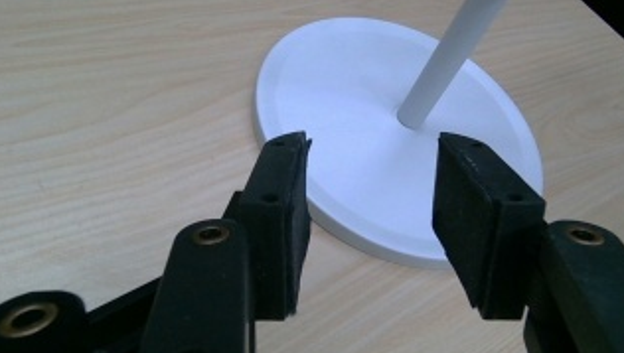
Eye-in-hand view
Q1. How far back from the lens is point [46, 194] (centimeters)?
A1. 21.3

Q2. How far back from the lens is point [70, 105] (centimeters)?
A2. 24.3

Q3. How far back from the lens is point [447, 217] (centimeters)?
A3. 10.2

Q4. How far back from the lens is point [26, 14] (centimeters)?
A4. 27.2

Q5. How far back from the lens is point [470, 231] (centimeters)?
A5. 8.8

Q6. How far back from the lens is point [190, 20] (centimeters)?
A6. 30.6

